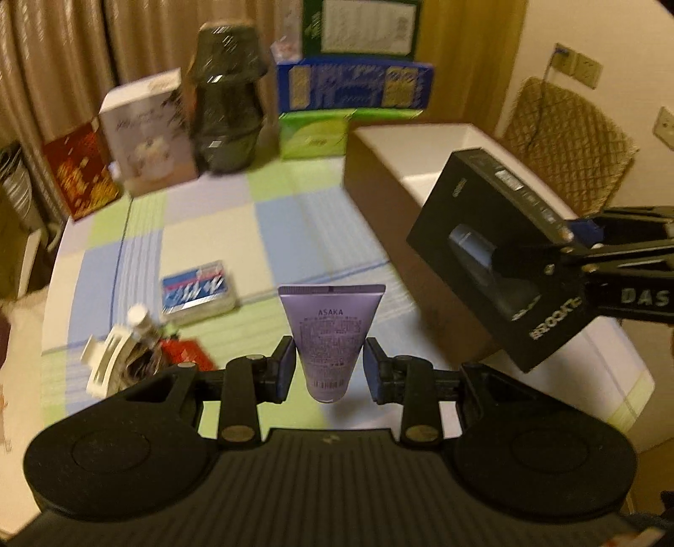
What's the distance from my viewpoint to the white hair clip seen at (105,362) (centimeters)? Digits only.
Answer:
26.6
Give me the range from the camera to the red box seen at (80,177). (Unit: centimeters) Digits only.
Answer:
38.1
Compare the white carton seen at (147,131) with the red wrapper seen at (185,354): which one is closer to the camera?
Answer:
red wrapper
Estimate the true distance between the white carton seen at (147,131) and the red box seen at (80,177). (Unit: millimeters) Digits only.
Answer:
144
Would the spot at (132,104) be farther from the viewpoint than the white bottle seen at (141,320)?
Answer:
yes
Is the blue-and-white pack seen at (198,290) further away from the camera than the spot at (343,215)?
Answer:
no
